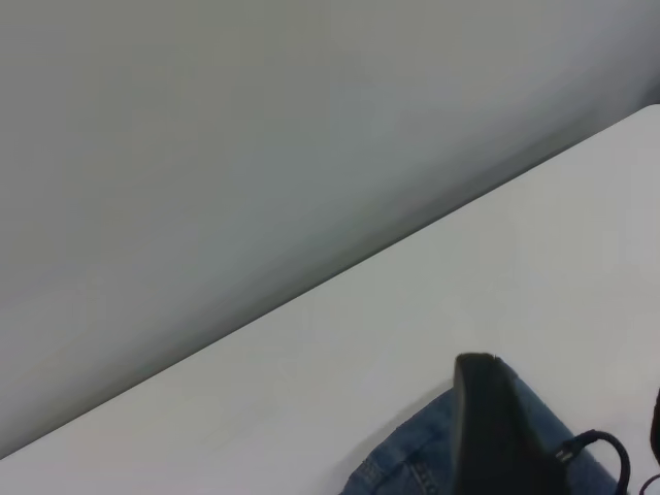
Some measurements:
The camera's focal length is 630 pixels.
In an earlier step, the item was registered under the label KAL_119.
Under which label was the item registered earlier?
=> KAL_119
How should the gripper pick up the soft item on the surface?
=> Pinch a fold gently and lift slowly
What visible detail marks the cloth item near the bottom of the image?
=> Visible seams or stitching
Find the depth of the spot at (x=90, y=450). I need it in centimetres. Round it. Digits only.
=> 46
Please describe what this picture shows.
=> A piece of blue fabric lies on a pale surface beside a plain grey area, with a dark gripper finger and a black cable in the foreground.
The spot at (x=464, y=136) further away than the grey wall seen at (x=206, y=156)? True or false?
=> true
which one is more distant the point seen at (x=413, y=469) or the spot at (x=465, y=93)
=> spot at (x=465, y=93)
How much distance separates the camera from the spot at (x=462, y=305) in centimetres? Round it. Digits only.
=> 52
